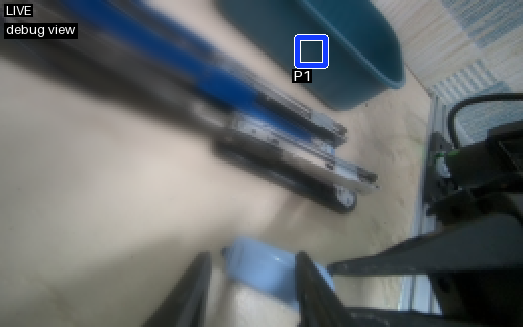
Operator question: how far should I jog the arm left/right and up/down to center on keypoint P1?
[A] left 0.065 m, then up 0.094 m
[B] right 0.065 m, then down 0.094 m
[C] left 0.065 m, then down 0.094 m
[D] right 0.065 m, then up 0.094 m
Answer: [D] right 0.065 m, then up 0.094 m
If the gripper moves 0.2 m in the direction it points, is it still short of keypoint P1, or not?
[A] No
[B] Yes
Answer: [A] No
